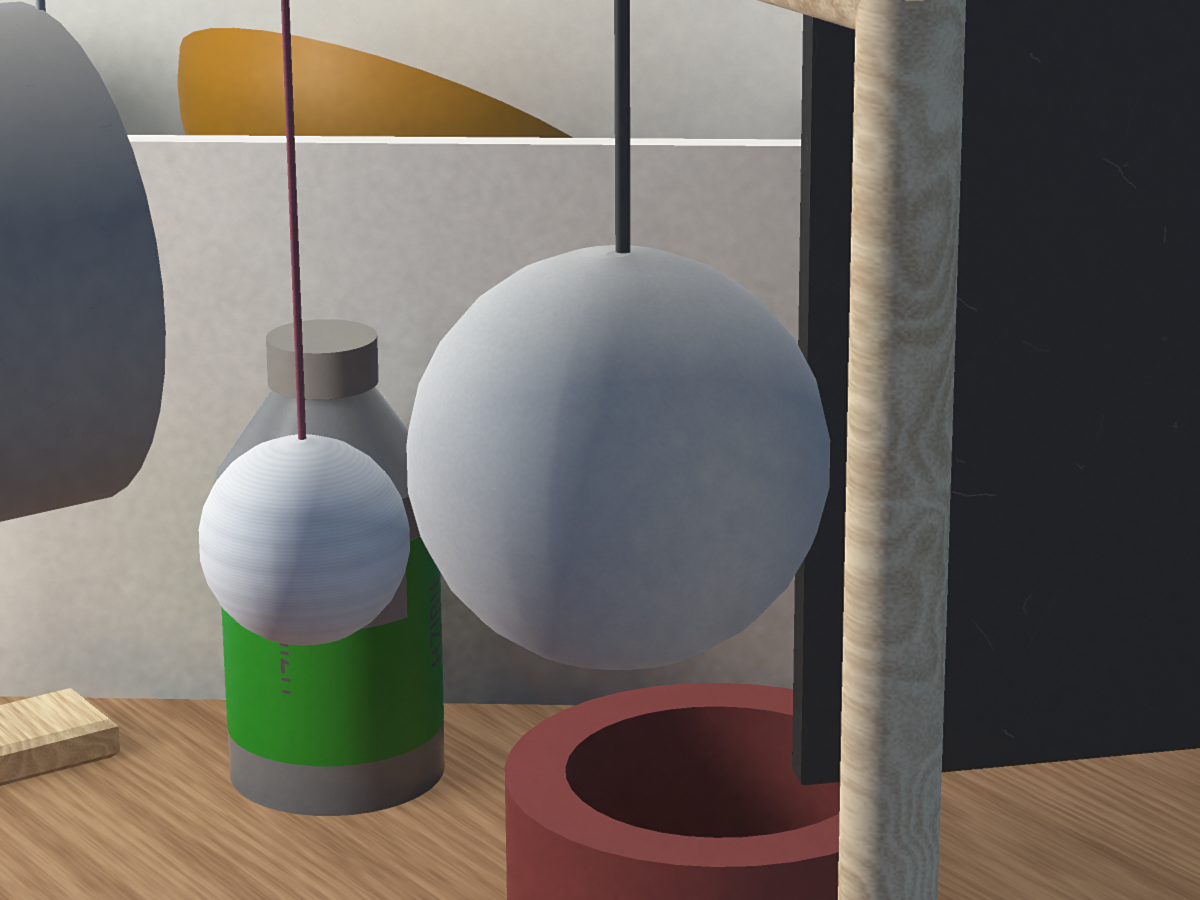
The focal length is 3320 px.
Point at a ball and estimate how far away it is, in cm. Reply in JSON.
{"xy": [304, 540], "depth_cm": 60.7}
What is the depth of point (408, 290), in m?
0.936
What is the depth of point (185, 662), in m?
0.979
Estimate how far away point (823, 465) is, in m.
0.512
